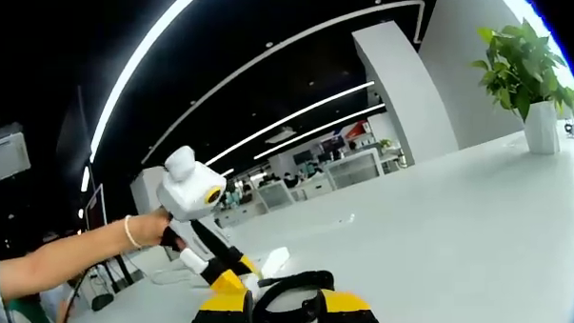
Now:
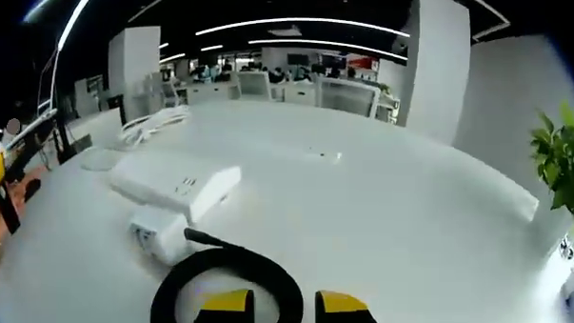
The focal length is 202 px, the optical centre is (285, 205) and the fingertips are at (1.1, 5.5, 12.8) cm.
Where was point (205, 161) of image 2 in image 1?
[259, 252]
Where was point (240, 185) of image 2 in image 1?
[290, 258]
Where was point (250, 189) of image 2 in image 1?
[298, 258]
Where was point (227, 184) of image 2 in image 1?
[281, 259]
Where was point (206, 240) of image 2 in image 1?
[271, 282]
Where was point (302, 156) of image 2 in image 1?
[327, 228]
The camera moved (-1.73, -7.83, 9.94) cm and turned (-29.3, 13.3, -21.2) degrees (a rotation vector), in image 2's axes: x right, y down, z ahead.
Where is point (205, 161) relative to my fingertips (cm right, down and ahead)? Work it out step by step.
In image 1: (259, 252)
Lens distortion: too large to triangulate
Depth: about 22.2 cm
Right of the camera: about -9.5 cm
Down from the camera: about -5.2 cm
From the fingertips = (right, down, depth) - fingertips = (-9.5, -5.2, 22.2) - (1.1, 5.5, 12.8) = (-10.6, -10.7, 9.4) cm
Is that point where the fingertips would close? no
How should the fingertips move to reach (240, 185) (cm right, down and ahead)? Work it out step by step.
In image 1: (290, 258)
Lens distortion: too large to triangulate
Depth: about 24.5 cm
Right of the camera: about -5.6 cm
Down from the camera: about -2.5 cm
From the fingertips = (right, down, depth) - fingertips = (-5.6, -2.5, 24.5) - (1.1, 5.5, 12.8) = (-6.7, -8.0, 11.7) cm
Is that point where the fingertips would close? no
